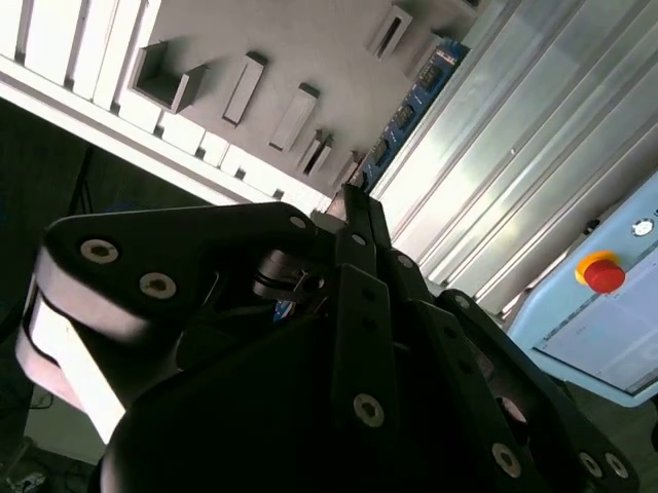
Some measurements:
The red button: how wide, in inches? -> 1.4 inches
